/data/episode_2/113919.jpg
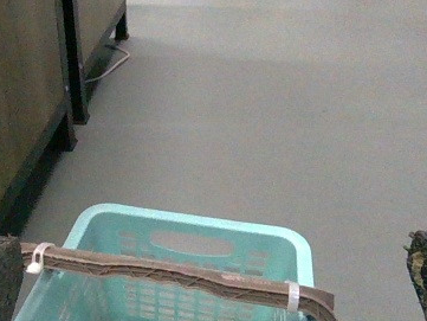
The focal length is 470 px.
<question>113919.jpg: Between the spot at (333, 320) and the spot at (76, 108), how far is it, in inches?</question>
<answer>36.2 inches.</answer>
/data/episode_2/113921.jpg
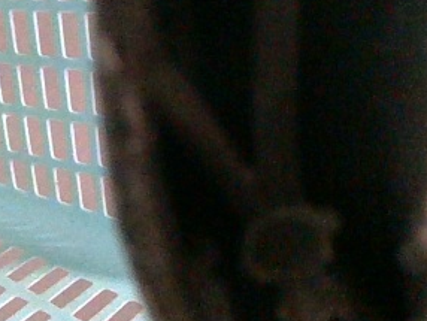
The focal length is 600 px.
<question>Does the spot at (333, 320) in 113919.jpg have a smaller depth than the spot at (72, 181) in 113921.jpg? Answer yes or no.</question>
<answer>No.</answer>
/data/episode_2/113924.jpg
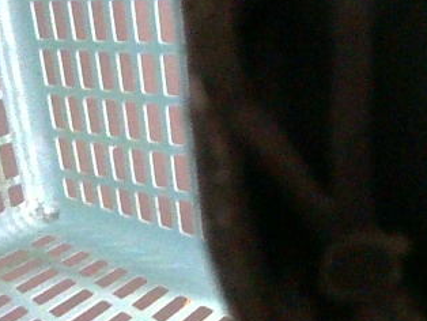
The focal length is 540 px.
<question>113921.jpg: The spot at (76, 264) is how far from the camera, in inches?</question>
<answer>11.2 inches.</answer>
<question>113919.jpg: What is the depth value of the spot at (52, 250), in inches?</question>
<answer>15.1 inches.</answer>
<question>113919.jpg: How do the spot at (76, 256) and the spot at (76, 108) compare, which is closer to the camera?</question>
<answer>The spot at (76, 256).</answer>
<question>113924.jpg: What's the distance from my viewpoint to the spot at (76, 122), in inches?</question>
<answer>12.6 inches.</answer>
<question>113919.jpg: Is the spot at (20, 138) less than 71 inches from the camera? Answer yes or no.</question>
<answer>Yes.</answer>
